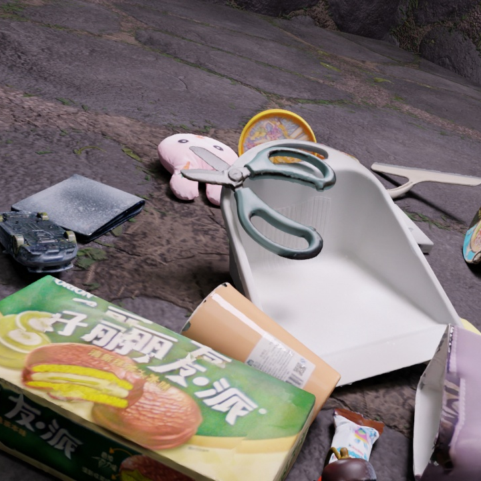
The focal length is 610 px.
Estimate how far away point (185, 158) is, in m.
0.844
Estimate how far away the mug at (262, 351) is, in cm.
49.9
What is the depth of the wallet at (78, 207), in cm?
70.3
